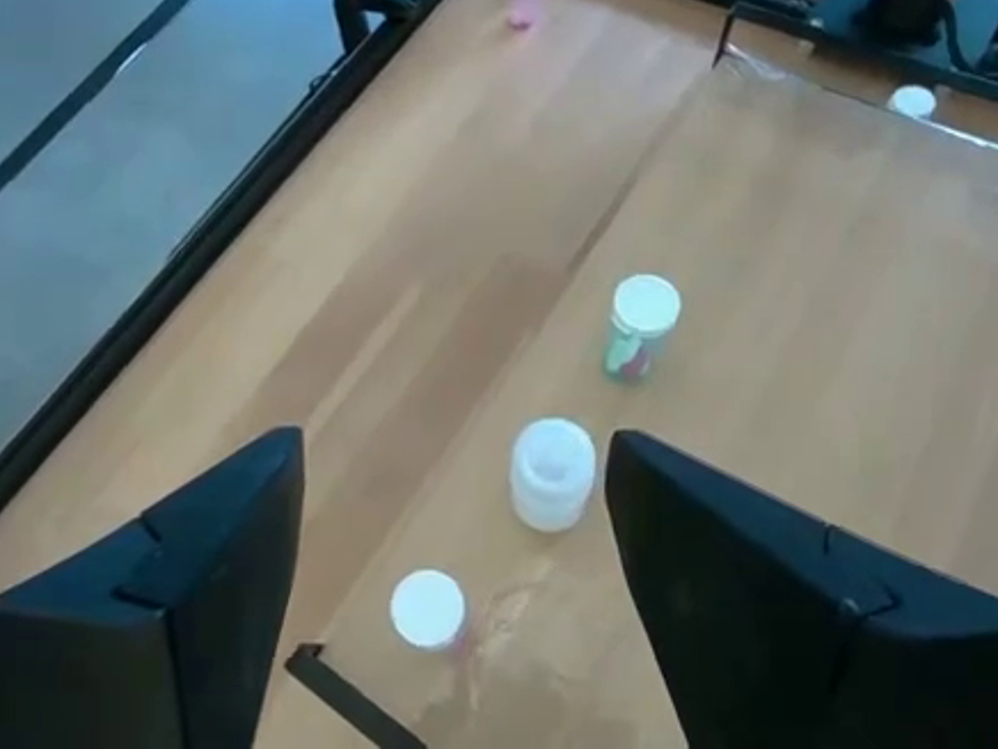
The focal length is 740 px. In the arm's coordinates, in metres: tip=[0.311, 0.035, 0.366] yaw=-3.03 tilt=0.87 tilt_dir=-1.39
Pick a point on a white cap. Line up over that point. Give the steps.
White cap: at (424, 596)
Spot straight below the gripper: (463, 662)
Gap right in the picture ≈ -0.013 m
Gap up in the picture ≈ 0.015 m
Picture right, in the arm's axes = (cos(yaw), sin(yaw)) = (cos(-3.03), sin(-3.03)) = (-0.994, -0.111)
Picture up, in the arm's axes = (-sin(yaw), cos(yaw)) = (0.111, -0.994)
Move = gap right × picture right + gap up × picture up = -0.013 × (-0.994, -0.111) + 0.015 × (0.111, -0.994) = (0.015, -0.013) m
Target = tip + move = (0.311, 0.035) + (0.015, -0.013) = (0.326, 0.022) m
Distance to move = √(0.015² + (-0.013)²) = 0.01985 m
Lined up already (within 0.02 m)? 0.01985 < 0.02, so yes
